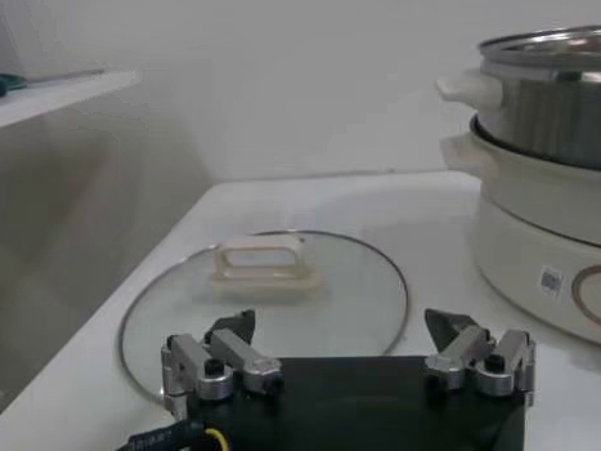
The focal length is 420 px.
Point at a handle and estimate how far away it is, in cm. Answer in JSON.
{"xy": [474, 89], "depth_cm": 34.4}
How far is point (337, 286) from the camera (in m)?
0.444
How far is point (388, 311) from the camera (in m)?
0.400
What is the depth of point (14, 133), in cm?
77.7
